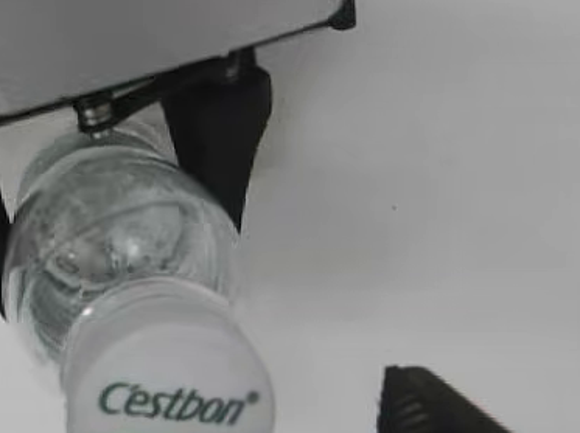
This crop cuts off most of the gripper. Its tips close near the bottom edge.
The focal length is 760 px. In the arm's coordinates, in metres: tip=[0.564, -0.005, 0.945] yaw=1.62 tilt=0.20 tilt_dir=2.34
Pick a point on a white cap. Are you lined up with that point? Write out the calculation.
White cap: at (167, 416)
Where the gripper would land: (175, 429)
Gap right in the image ≈ -0.003 m
Gap up in the image ≈ 0.007 m
Image right, in the arm's axes = (cos(yaw), sin(yaw)) = (cos(1.62), sin(1.62)) = (-0.049, 0.999)
Image up, in the arm's axes = (-sin(yaw), cos(yaw)) = (-0.999, -0.049)
Move = gap right × image right + gap up × image up = -0.003 × (-0.049, 0.999) + 0.007 × (-0.999, -0.049) = (-0.007, -0.003) m
Target = tip + move = (0.564, -0.005) + (-0.007, -0.003) = (0.557, -0.008) m
Length of the move = √((-0.007)² + (-0.003)²) = 0.008 m
Lined up (within 0.02 m)? 0.008 < 0.02, so yes
